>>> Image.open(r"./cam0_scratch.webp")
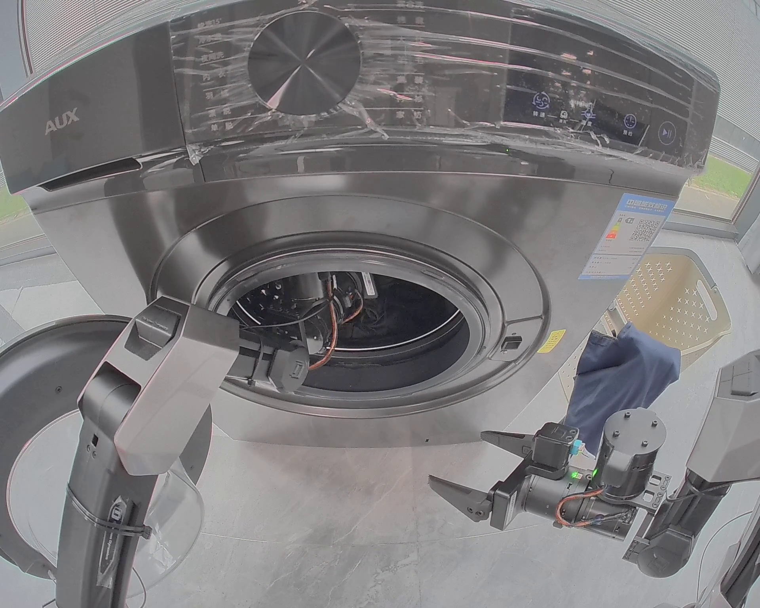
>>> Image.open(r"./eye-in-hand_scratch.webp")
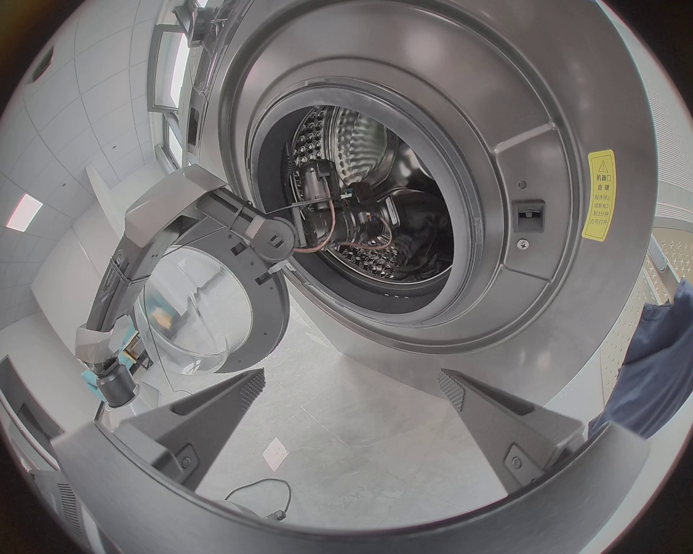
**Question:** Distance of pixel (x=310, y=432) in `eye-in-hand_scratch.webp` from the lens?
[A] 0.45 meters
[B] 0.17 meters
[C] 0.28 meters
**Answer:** A

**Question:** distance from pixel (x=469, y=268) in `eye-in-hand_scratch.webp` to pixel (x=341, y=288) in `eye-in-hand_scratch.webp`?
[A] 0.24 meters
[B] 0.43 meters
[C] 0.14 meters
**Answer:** A

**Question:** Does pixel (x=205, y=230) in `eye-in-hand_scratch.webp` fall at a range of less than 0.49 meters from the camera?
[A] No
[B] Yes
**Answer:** B

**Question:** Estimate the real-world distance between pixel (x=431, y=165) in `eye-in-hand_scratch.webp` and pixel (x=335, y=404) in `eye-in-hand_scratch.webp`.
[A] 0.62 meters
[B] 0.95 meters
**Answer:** A

